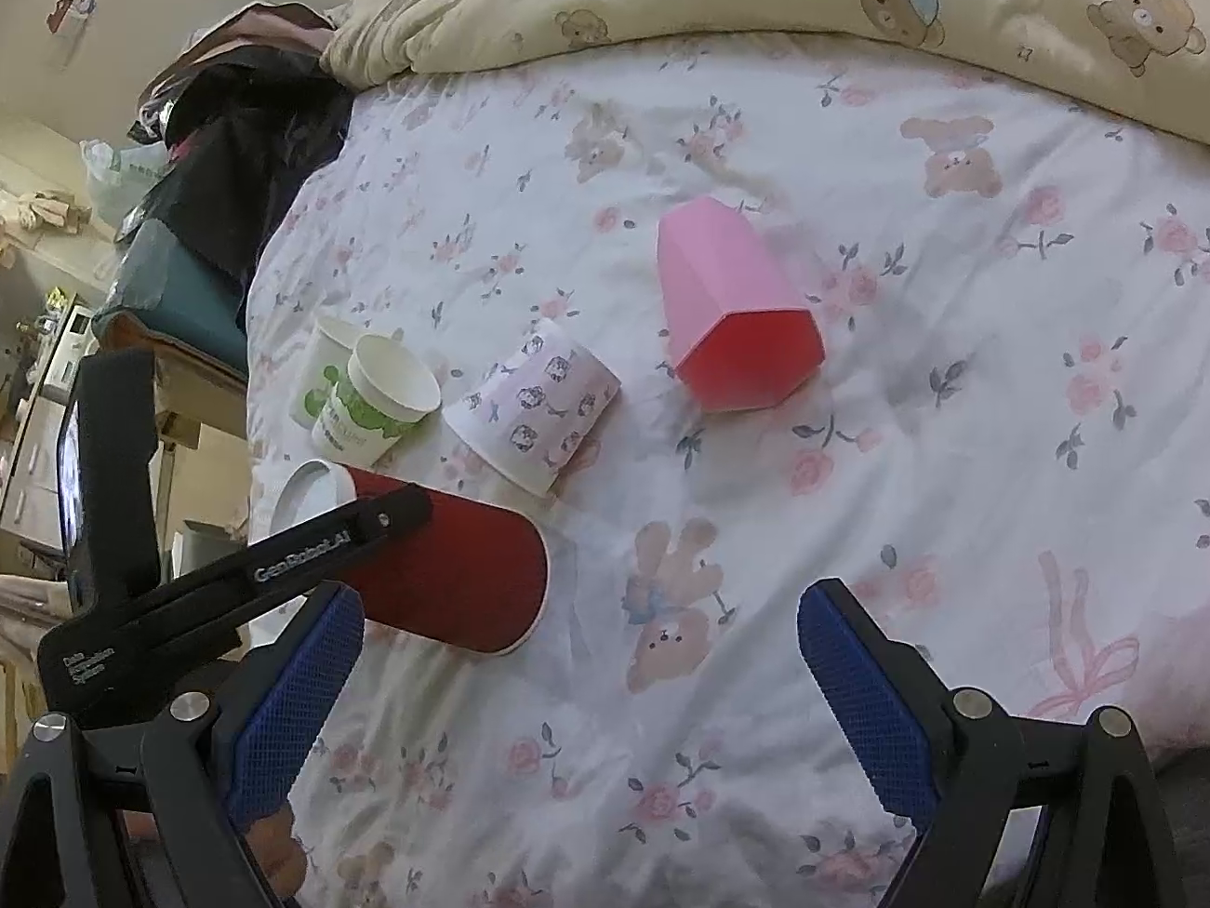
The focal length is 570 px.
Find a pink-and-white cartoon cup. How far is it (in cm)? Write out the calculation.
Pixel: (533, 411)
Endpoints: (486, 461), (581, 345)
Span in the image = √((581 − 486)² + (461 − 345)²) = 150 px
Physical span ≈ 7.0 cm
Depth = focal length × physical span / span in the image = 570 × 7.0 / 150 = 26.6 cm
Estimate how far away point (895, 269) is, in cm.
23.1
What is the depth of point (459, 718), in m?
0.28
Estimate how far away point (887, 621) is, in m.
0.19
